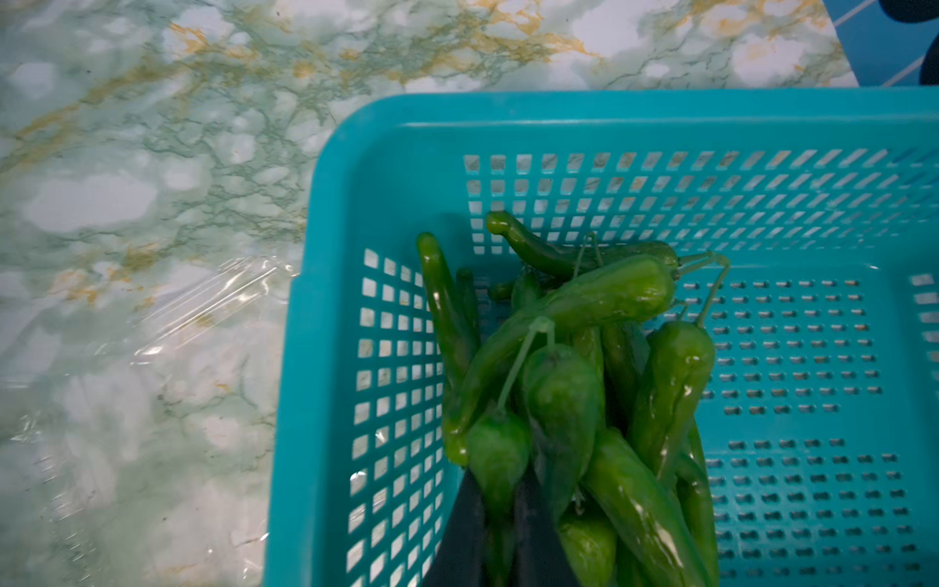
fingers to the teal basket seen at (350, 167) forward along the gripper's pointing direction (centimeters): 5.9
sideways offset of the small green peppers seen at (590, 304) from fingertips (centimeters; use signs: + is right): 3.7
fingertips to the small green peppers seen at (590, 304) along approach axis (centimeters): 4.3
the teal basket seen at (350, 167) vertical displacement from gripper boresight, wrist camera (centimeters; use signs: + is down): -7.1
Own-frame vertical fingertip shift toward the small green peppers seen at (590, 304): up
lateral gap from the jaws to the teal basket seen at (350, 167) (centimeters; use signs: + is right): -4.9
